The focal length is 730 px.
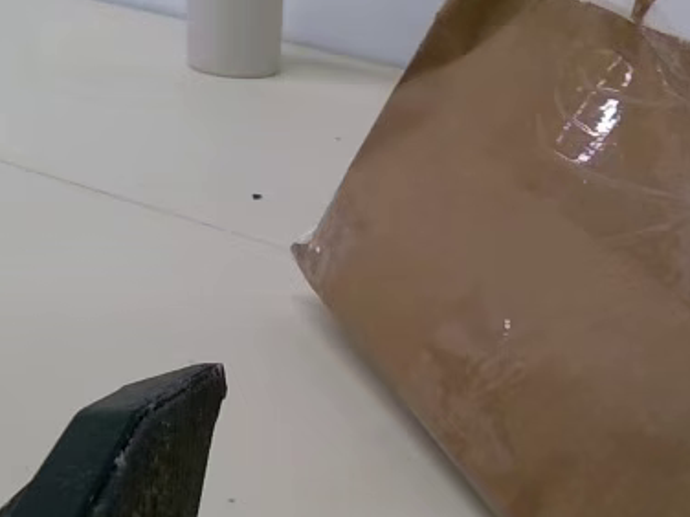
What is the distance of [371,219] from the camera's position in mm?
254

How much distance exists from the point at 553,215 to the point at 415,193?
0.055 m

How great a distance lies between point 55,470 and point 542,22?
20.6 centimetres

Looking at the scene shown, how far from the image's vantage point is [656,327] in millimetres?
170

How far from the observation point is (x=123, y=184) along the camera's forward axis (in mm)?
389

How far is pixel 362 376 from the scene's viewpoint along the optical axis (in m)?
0.260

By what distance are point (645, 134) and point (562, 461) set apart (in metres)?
0.089

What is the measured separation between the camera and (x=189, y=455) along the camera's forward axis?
0.089 m

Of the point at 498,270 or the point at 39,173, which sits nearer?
the point at 498,270

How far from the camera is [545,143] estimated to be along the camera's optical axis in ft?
0.698

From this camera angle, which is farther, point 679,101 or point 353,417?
point 353,417

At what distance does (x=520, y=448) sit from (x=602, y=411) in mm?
27

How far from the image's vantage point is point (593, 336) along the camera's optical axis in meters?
0.181

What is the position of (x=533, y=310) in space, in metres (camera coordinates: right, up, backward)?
(0.052, -0.015, -0.197)

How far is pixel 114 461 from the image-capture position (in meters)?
0.070

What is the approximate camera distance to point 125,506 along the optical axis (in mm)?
69

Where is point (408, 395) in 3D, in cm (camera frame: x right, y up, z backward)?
(2.0, -4.3, -22.2)

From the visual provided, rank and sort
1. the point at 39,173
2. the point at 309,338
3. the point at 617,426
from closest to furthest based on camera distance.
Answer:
the point at 617,426, the point at 309,338, the point at 39,173

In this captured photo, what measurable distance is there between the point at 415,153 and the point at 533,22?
5.6cm

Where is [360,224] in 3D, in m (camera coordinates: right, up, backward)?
(0.006, 0.012, -0.257)

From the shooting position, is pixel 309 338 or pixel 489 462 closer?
pixel 489 462

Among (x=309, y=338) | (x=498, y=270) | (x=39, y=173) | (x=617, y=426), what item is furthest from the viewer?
(x=39, y=173)

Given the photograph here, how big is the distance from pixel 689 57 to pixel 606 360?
8.2 centimetres
